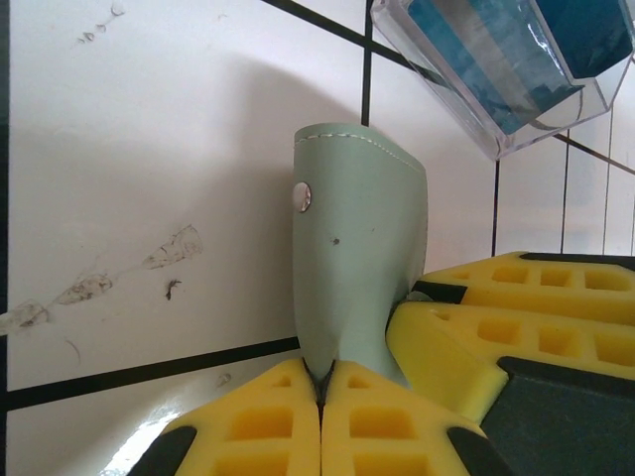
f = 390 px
Operator: Now determine: pixel (450, 70) or pixel (24, 398), which is farther from the camera? Reply in plain English.
Robot: I'd go with pixel (450, 70).
Operator: How far is pixel (569, 33) from me, looking through this camera? Reply in plain English.
Robot: I'd estimate 0.141 metres.
Operator: Is pixel (291, 379) less than 0.2 metres away from where the picture was taken?
Robot: Yes
Operator: How far does the camera sit from pixel (23, 58)? Reply in plain English.
Robot: 0.075 metres, roughly.
Operator: am i right that pixel (50, 265) is further from camera than pixel (622, 286)
Robot: No
